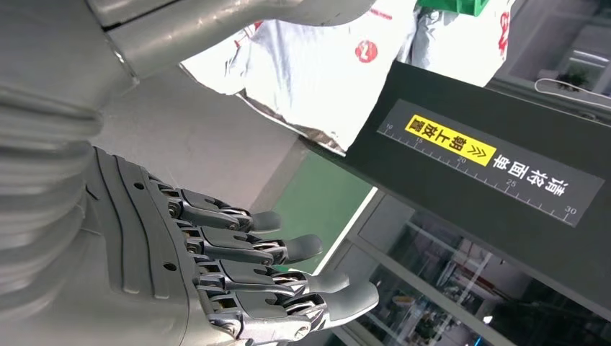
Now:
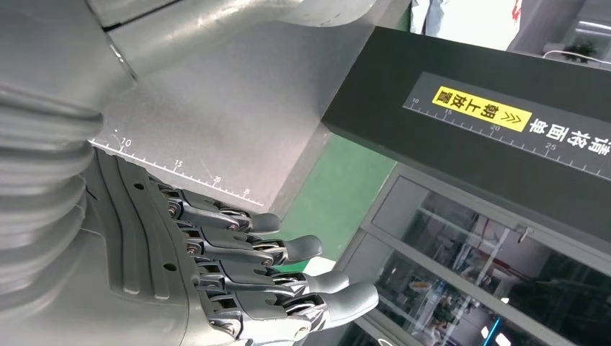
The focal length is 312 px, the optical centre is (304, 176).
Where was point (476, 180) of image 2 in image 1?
[440, 210]
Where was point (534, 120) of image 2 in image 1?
[498, 155]
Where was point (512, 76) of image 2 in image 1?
[481, 110]
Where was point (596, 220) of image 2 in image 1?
[548, 260]
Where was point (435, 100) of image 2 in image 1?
[408, 128]
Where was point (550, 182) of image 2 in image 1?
[508, 218]
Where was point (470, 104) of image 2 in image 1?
[440, 135]
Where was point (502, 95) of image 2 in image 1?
[471, 129]
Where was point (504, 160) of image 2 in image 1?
[467, 193]
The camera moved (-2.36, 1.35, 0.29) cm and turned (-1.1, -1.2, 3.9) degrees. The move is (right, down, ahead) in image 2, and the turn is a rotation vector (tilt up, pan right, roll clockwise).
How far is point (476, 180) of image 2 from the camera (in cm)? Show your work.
Same point in image 1: (440, 210)
Lens distortion: small
With the camera's turn undone = (440, 210) rotated by (1.1, 1.2, -3.9) degrees = (449, 195)
Parallax in x = 449 − 476 = -27 px
Pixels from centre = 449 − 304 = 145 px
Depth = (focal length × move right − pixels from centre × move ahead) / parallax = (312 × (-2.36) − 145 × 0.29) / (-27) = (-736.32 − 42.05) / (-27) = -778.37 / (-27) = 28.8 cm
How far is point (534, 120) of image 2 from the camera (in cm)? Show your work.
Same point in image 1: (498, 155)
Lens distortion: small
With the camera's turn undone = (498, 155) rotated by (1.1, 1.2, -3.9) degrees = (505, 135)
Parallax in x = 505 − 534 = -29 px
Pixels from centre = 505 − 304 = 201 px
Depth = (focal length × move right − pixels from centre × move ahead) / parallax = (312 × (-2.36) − 201 × 0.29) / (-29) = (-736.32 − 58.29) / (-29) = -794.61 / (-29) = 27.4 cm
